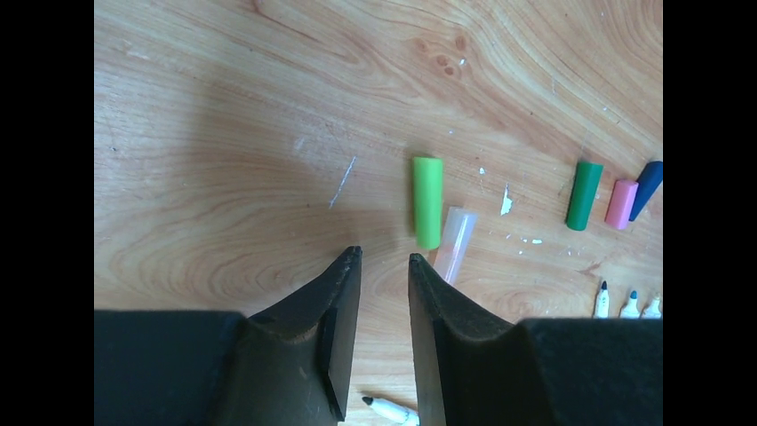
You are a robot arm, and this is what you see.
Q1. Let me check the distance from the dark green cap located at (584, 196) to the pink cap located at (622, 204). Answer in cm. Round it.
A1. 4 centimeters

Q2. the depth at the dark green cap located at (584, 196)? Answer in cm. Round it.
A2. 20 centimeters

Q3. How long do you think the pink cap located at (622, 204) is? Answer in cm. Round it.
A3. 3 centimeters

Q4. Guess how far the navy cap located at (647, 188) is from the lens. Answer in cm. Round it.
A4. 23 centimeters

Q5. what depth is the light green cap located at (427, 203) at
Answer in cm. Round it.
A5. 15 centimeters

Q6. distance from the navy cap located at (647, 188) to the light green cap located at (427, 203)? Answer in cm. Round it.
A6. 17 centimeters

